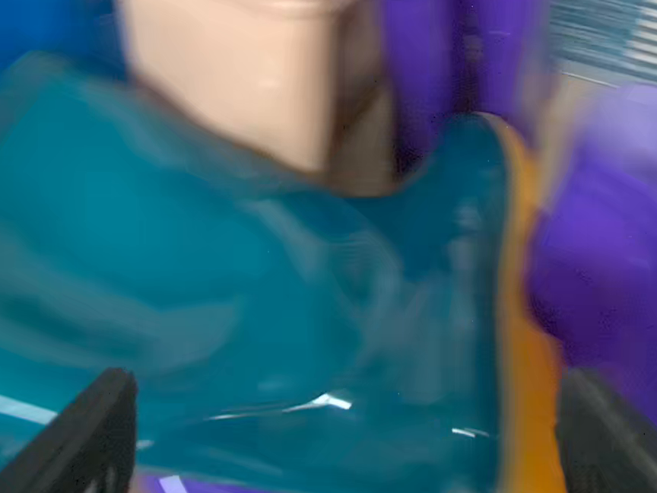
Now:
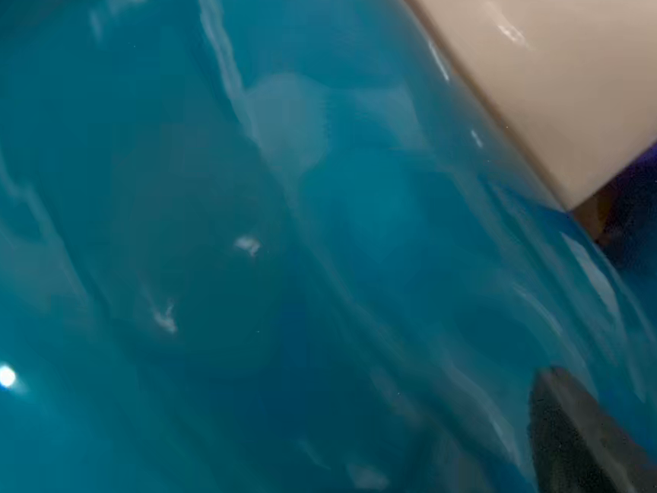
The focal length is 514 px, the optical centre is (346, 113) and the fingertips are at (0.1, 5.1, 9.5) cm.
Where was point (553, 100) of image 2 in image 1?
[258, 116]
